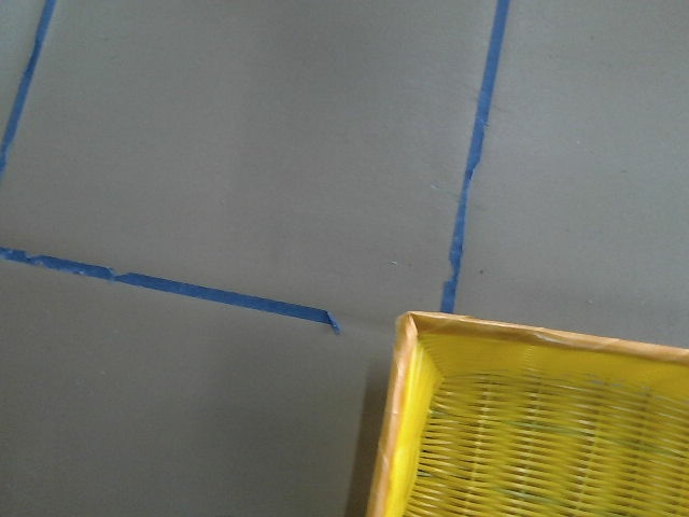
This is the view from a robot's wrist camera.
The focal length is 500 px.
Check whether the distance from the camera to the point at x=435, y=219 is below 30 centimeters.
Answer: No.
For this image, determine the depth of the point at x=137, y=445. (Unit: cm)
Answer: Around 38.5 centimeters.
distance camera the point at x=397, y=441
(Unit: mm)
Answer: About 304 millimeters.
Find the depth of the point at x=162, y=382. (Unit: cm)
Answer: Approximately 39.2 centimeters.
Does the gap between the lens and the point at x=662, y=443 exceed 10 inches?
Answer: Yes.
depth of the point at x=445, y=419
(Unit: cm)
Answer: Looks like 36.1 centimeters.
